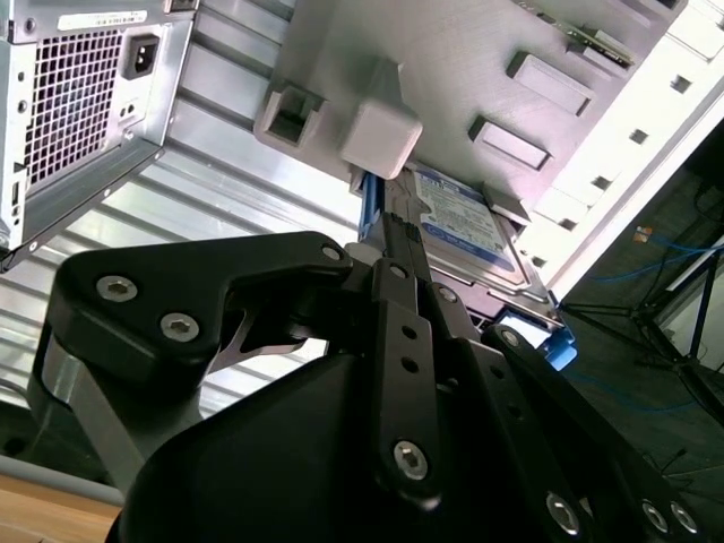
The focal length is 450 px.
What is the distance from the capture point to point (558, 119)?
0.31 m

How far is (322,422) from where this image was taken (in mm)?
72

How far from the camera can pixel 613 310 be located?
4.468 ft

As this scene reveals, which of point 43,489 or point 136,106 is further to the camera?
point 43,489

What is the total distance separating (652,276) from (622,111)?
48.12 inches

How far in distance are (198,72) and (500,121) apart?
0.21 m

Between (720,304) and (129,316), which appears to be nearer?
(129,316)

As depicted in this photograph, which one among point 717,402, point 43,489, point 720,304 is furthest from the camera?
point 720,304

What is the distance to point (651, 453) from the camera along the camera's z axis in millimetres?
1723

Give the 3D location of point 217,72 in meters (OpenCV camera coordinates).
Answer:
(-0.100, -0.136, 0.309)

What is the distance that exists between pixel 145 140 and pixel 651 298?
138.6 centimetres

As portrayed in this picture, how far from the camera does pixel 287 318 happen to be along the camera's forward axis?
11.5 centimetres

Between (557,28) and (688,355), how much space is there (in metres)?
1.06

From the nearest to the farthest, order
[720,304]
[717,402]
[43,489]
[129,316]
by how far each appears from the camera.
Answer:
[129,316] → [43,489] → [717,402] → [720,304]

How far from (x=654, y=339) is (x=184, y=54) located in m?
1.30

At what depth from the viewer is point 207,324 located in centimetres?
7.7

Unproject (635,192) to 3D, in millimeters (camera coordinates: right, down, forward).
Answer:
(212, -59, 344)

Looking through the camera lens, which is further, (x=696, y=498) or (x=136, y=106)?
(x=696, y=498)

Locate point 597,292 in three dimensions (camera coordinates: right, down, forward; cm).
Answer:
(72.1, 7.1, 135.4)

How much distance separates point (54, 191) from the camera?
232 millimetres

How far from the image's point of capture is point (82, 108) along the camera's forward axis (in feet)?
0.75

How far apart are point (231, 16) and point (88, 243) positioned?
23.1 centimetres

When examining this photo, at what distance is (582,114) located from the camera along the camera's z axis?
0.30m
